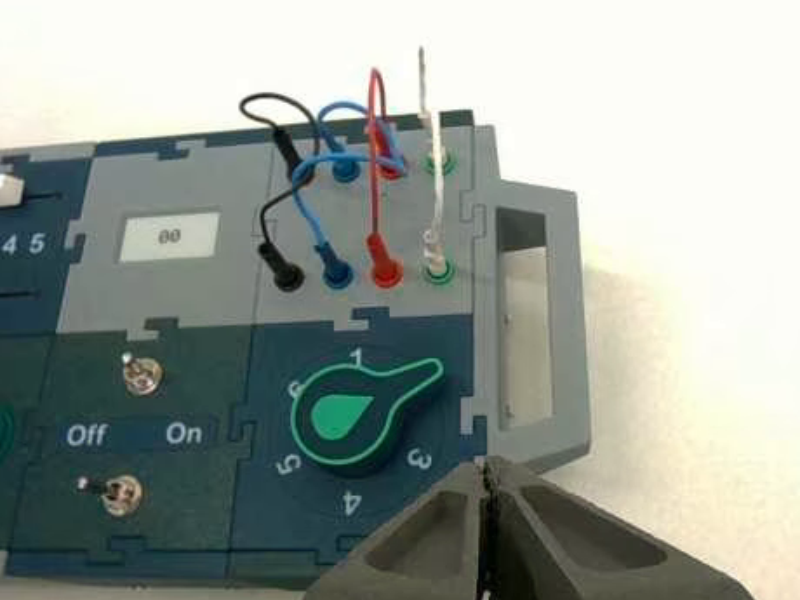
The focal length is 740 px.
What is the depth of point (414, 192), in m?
0.347
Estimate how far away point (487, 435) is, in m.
0.300
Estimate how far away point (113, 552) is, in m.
0.305
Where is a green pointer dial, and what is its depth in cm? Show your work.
Location: (355, 400)
Edge pixels: (365, 368), (370, 471)
Span in the image = sqrt((370 - 365)**2 + (471 - 368)**2) = 103 px
Actual span ~ 4.0 cm
Distance from the camera = focal length * actual span / span in the image = 740 * 4.0 / 103 = 28.7 cm
